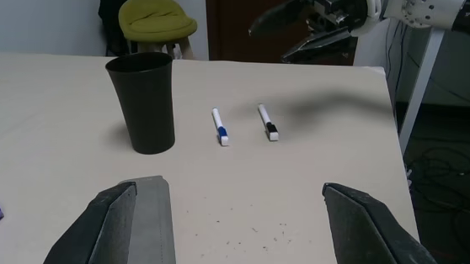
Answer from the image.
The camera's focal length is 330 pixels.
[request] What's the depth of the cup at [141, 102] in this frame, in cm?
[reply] It's about 38.9 cm away.
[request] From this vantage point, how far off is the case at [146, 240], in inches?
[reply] The camera is 11.0 in from the case at [146, 240].
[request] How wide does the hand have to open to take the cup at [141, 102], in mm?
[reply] I'd put it at 64 mm.
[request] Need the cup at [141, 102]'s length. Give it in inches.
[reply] around 5.1 in
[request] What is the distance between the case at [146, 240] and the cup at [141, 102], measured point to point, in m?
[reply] Around 0.181 m, point to point.
